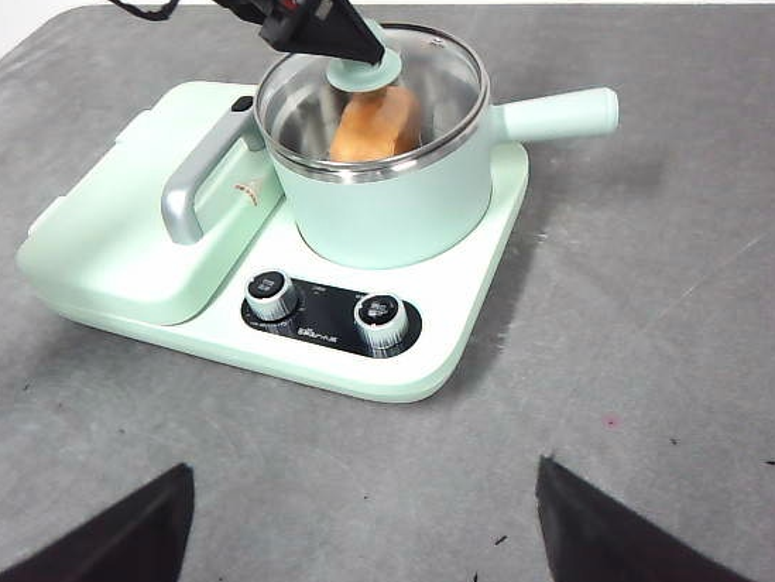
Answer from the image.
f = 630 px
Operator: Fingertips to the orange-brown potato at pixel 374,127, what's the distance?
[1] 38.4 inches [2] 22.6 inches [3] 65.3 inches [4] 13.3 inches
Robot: [4] 13.3 inches
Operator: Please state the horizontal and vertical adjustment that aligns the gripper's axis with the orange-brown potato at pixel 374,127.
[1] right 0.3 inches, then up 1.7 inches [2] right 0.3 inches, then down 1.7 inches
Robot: [1] right 0.3 inches, then up 1.7 inches
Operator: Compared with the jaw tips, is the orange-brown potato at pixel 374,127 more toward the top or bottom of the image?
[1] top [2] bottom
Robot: [1] top
